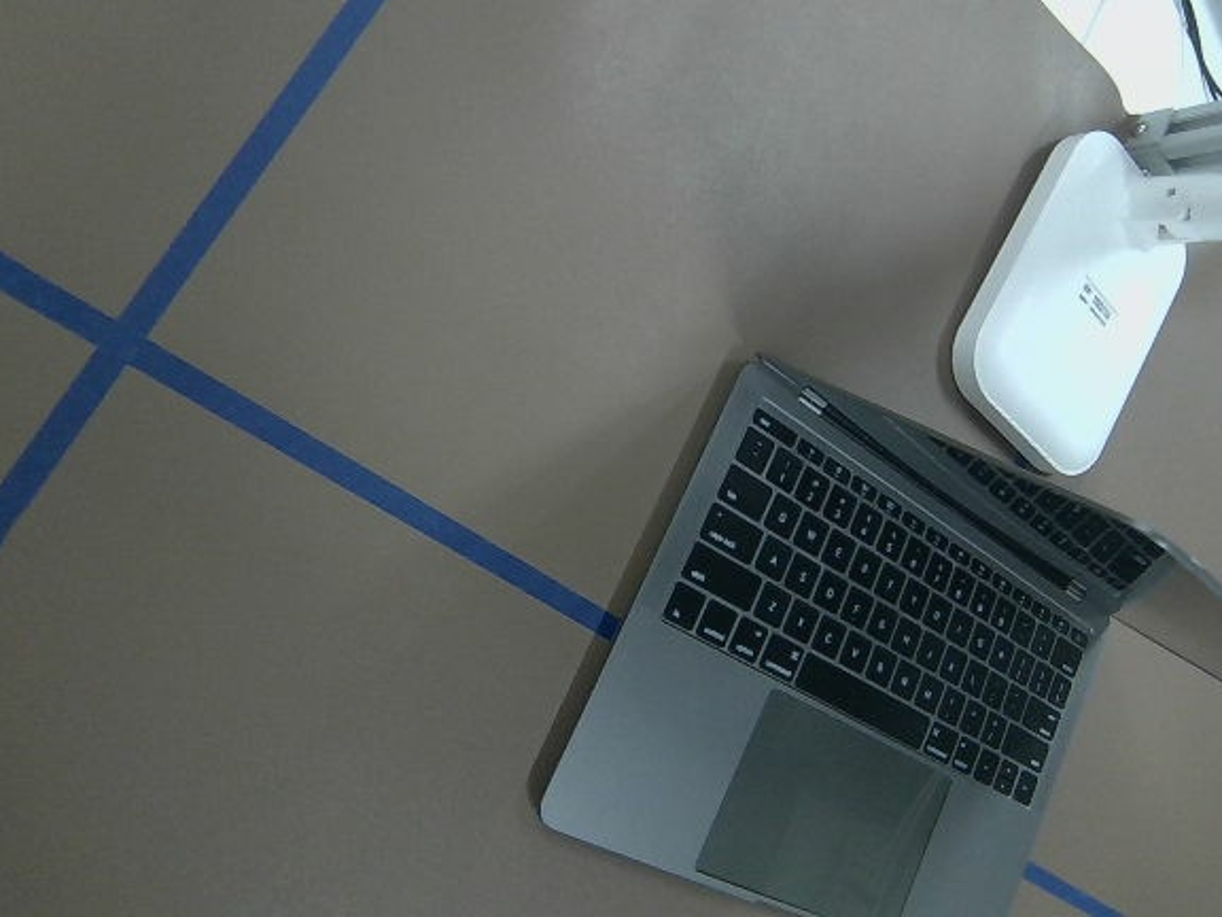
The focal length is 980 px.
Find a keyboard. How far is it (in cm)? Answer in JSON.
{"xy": [819, 578], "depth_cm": 45.7}
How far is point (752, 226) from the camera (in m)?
0.436
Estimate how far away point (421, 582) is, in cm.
36.5
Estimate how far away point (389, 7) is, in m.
0.350
